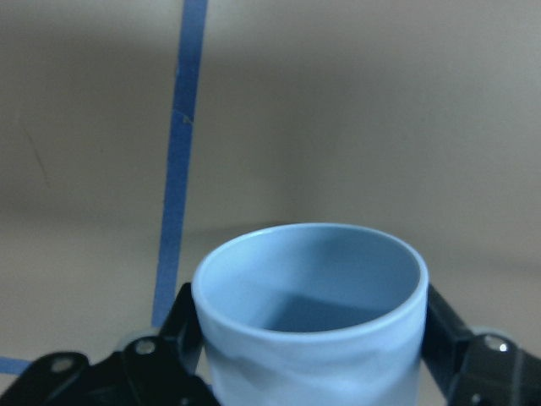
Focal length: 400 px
**Question:** Which is the far one, the spot at pixel [422, 355] or the spot at pixel [500, 158]?
A) the spot at pixel [422, 355]
B) the spot at pixel [500, 158]
**Answer:** B

**Question:** I need to know: is the spot at pixel [510, 233] nearer the camera than the spot at pixel [241, 308] is?
A) Yes
B) No
**Answer:** B

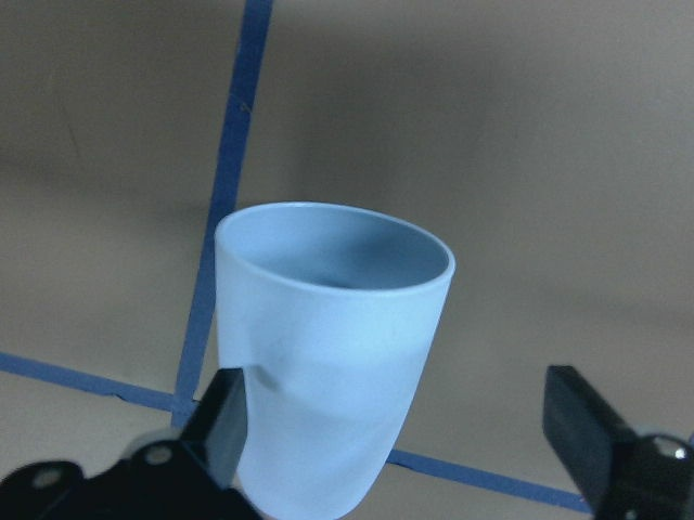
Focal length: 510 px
**Question:** Which is the far one, the spot at pixel [464, 462] or the spot at pixel [535, 55]?
A) the spot at pixel [535, 55]
B) the spot at pixel [464, 462]
**Answer:** B

**Question:** I need to know: is the spot at pixel [561, 413] nearer the camera than the spot at pixel [485, 59] is?
A) Yes
B) No
**Answer:** A

